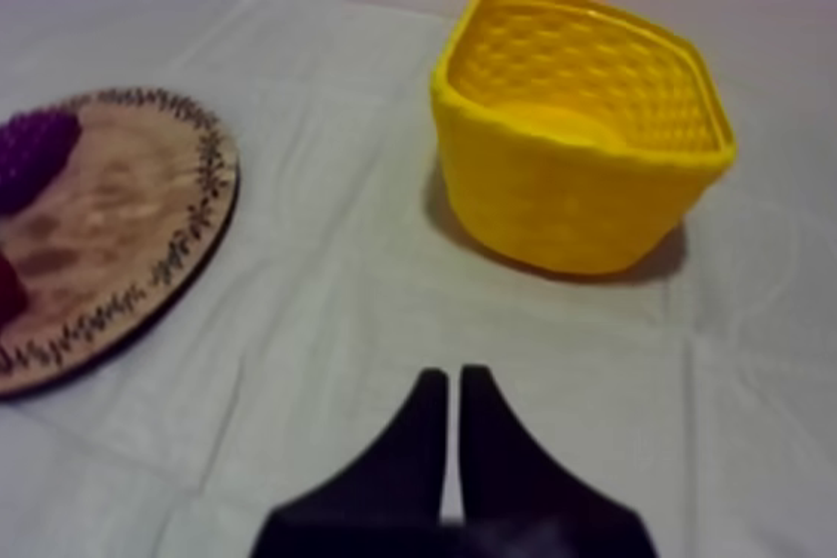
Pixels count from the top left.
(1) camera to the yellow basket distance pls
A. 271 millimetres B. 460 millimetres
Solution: B. 460 millimetres
